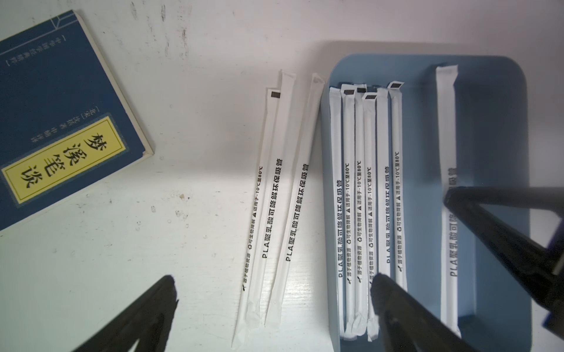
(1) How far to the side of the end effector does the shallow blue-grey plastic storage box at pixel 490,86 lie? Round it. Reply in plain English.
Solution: Maybe 21 centimetres to the right.
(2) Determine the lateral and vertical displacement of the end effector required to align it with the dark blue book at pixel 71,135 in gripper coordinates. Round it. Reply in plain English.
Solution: The in-plane displacement from the gripper axis to the dark blue book at pixel 71,135 amounts to 17 centimetres to the left and 4 centimetres up.
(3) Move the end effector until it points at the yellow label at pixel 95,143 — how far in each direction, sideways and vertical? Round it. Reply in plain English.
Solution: Shift it 16 centimetres to the left and 3 centimetres up.
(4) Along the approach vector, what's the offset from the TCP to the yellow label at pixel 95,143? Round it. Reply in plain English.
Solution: 10 centimetres forward.
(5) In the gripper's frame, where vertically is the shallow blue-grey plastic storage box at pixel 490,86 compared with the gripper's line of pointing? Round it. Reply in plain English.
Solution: The shallow blue-grey plastic storage box at pixel 490,86 is 7 centimetres up.
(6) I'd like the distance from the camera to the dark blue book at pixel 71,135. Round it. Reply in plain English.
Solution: Around 17 centimetres.
